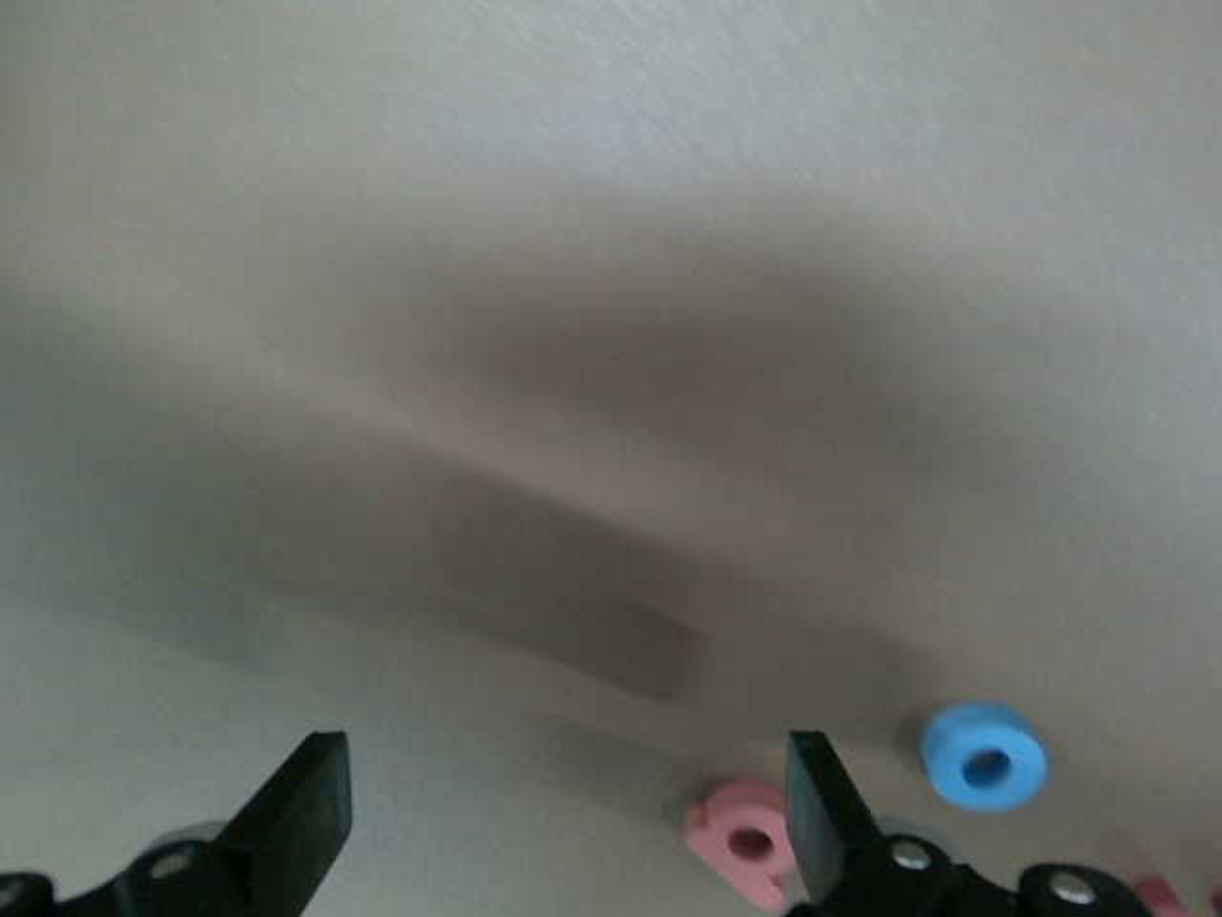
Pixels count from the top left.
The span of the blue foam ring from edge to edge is 0.026 meters.
